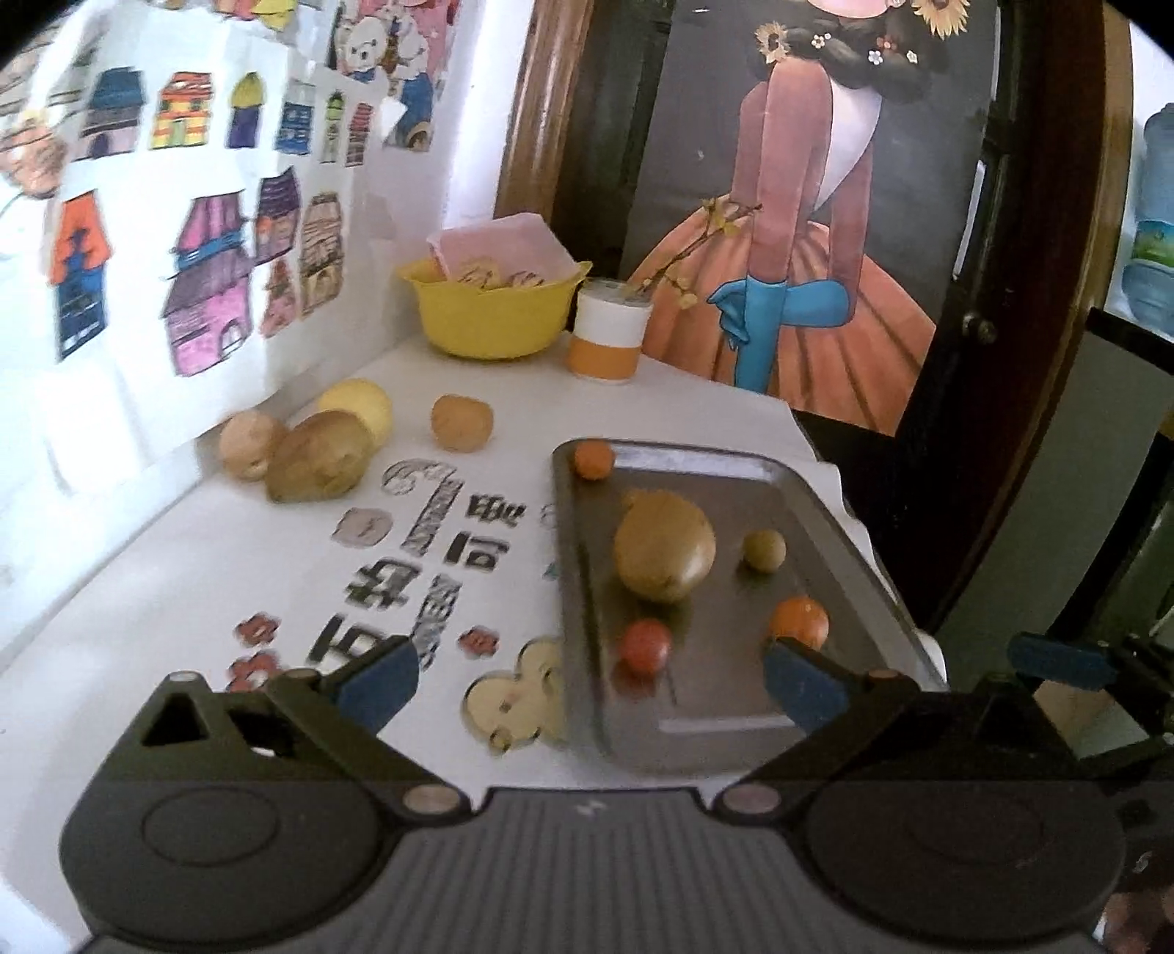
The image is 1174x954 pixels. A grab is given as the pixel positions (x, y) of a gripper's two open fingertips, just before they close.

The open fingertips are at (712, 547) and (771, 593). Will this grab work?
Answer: No

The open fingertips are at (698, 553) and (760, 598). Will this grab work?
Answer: No

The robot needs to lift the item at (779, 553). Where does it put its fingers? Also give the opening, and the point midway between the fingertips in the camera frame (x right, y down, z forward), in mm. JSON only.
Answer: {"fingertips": [[730, 540], [787, 584]], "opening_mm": 50, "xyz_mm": [107, 34, 337]}

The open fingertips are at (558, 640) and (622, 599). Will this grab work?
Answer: No

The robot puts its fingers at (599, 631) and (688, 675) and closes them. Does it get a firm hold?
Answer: Yes

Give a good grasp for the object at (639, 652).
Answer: [[597, 615], [695, 699]]

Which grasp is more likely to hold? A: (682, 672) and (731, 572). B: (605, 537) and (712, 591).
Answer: B

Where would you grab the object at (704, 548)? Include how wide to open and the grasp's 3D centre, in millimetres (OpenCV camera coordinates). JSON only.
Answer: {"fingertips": [[594, 543], [723, 585]], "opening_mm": 75, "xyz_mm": [37, 31, 296]}

